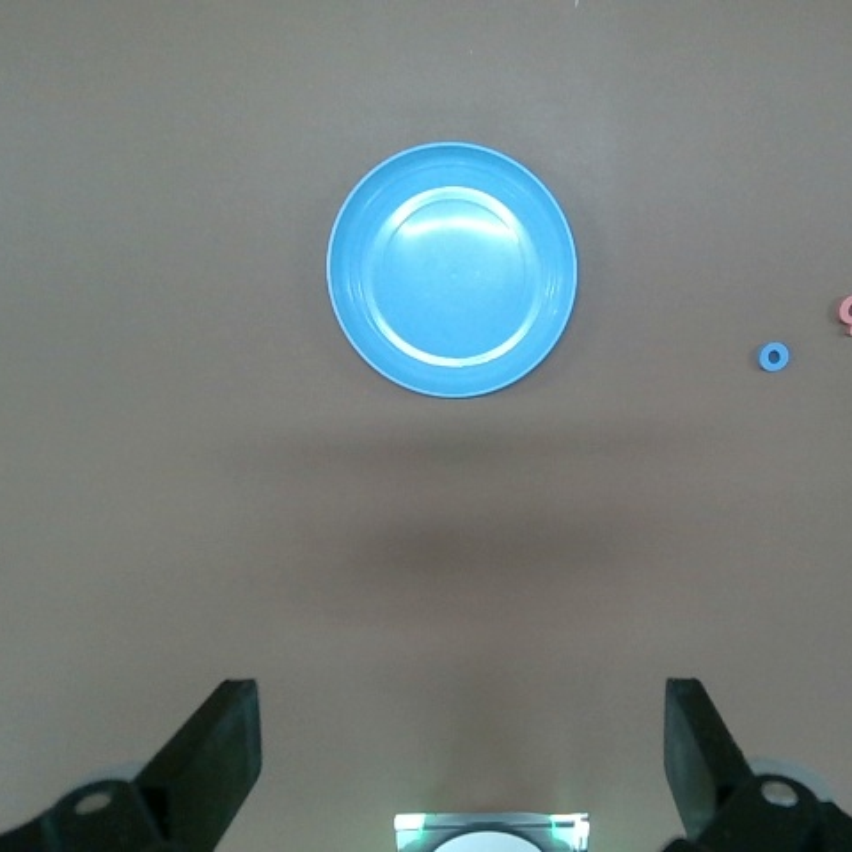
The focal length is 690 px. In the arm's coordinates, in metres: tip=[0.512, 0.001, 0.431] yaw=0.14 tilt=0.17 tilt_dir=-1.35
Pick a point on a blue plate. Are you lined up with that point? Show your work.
Blue plate: pixel (453, 258)
Going straight down, the gripper lands at: (487, 381)
Gap right in the picture ≈ -0.025 m
Gap up in the picture ≈ 0.100 m
Picture right, in the arm's axes = (cos(yaw), sin(yaw)) = (cos(0.14), sin(0.14)) = (0.990, 0.140)
Picture up, in the arm's axes = (-sin(yaw), cos(yaw)) = (-0.140, 0.990)
Move = gap right * picture right + gap up * picture up = -0.025 * (0.990, 0.140) + 0.100 * (-0.140, 0.990) = (-0.039, 0.096) m
New position = tip + move = (0.512, 0.001) + (-0.039, 0.096) = (0.473, 0.097) m
Length of the move = sqrt((-0.039)^2 + 0.096^2) = 0.104 m
Lined up (within 0.02 m)? 0.104 >= 0.02, so no
